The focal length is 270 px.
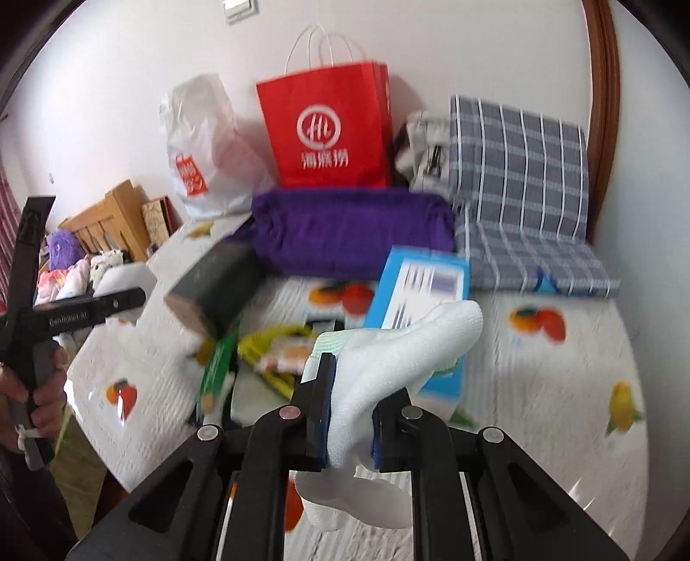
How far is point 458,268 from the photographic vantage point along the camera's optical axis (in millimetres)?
253

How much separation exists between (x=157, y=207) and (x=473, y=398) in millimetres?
1058

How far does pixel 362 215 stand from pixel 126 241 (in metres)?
1.124

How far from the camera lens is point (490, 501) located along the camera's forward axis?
44mm

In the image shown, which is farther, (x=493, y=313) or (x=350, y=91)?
(x=350, y=91)

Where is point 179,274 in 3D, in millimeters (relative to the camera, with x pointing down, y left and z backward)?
(-36, 315, -415)

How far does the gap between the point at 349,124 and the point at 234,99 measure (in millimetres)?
353

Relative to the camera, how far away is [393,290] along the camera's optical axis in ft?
0.797

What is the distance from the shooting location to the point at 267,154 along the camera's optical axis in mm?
570

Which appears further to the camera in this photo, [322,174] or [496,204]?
[322,174]

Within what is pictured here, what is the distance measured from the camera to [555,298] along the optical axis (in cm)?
27.8

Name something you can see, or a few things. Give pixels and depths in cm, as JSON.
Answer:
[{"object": "crumpled white knitted sock", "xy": [388, 367], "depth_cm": 9.0}, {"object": "fruit-print plastic tablecloth", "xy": [539, 380], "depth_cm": 21.1}]

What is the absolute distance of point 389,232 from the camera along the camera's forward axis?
0.408 m

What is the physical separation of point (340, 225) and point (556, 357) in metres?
0.377

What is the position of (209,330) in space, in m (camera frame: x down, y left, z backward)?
(0.043, 0.167, -0.282)

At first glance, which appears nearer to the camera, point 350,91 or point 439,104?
point 350,91

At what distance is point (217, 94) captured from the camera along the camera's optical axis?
0.355 m

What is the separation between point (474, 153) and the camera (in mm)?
328
